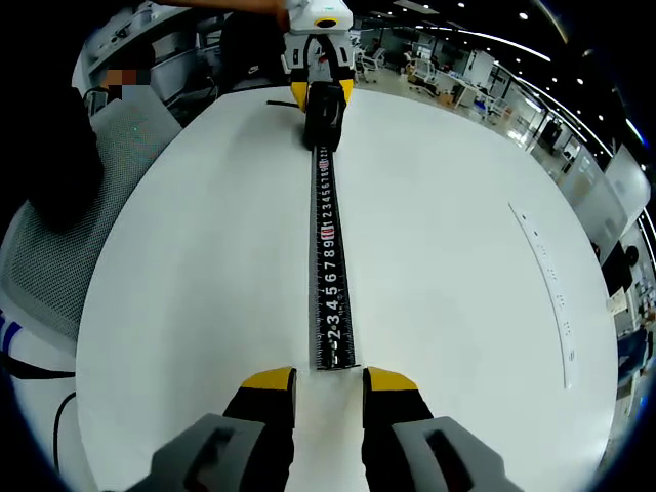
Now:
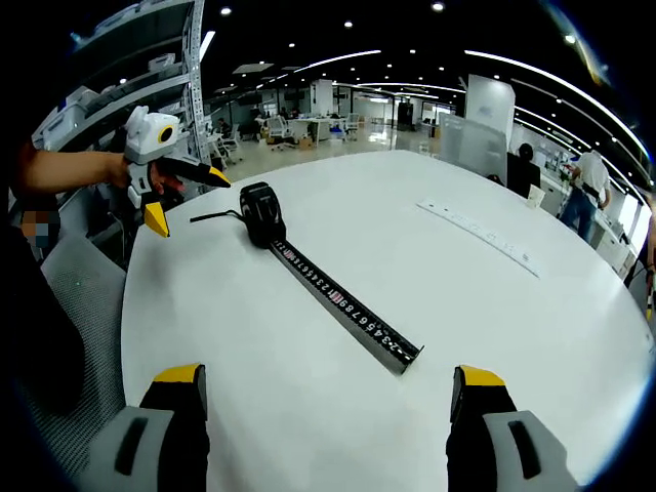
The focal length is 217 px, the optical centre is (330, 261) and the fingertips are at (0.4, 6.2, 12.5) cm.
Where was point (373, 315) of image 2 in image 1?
[345, 280]
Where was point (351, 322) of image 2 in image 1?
[316, 270]
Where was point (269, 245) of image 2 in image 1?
[312, 147]
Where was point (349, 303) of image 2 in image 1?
[333, 247]
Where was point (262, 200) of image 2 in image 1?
[324, 99]
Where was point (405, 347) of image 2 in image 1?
[343, 346]
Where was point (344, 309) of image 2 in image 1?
[324, 251]
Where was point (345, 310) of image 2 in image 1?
[324, 253]
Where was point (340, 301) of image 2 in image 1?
[327, 240]
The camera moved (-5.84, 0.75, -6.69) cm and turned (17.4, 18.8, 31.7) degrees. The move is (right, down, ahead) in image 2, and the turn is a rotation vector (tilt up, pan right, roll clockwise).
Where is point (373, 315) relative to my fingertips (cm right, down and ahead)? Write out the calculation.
Match in image 1: (345, 280)
Lens distortion: small
Without the rotation = (345, 280) rotated by (-17.4, -18.8, -31.7) degrees = (302, 357)
Disparity in x = 302 - 373 = -71 px
Pixels from centre = 302 - 330 = -28 px
Depth = (focal length * move right - pixels from centre * move ahead) / disparity = (217 * (-5.84) - (-28) * (-6.69)) / (-71) = (-1267.28 - 187.32) / (-71) = -1454.6 / (-71) = 20.5 cm
Right of the camera = (x - centre x) * depth / focal length = (373 - 330) * 20.5 / 217 = 4.1 cm
Down from the camera = (y - centre y) * depth / focal length = (315 - 261) * 20.5 / 217 = 5.1 cm
From the fingertips = (right, down, depth) - fingertips = (4.1, 5.1, 20.5) - (0.4, 6.2, 12.5) = (3.7, -1.1, 8.0) cm
Between the fingers? no
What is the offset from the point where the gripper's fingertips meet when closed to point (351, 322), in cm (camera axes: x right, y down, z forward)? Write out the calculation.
Match in image 1: (316, 270)
Lens distortion: small
Without the rotation = (316, 270) rotated by (-17.4, -18.8, -31.7) degrees = (268, 368)
Disparity in x = 268 - 351 = -83 px
Pixels from centre = 268 - 330 = -62 px
Depth = (focal length * move right - pixels from centre * move ahead) / disparity = (217 * (-5.84) - (-62) * (-6.69)) / (-83) = (-1267.28 - 414.78) / (-83) = -1682.06 / (-83) = 20.3 cm
Right of the camera = (x - centre x) * depth / focal length = (351 - 330) * 20.3 / 217 = 2.0 cm
Down from the camera = (y - centre y) * depth / focal length = (322 - 261) * 20.3 / 217 = 5.7 cm
From the fingertips = (right, down, depth) - fingertips = (2.0, 5.7, 20.3) - (0.4, 6.2, 12.5) = (1.6, -0.5, 7.8) cm
Between the fingers? no
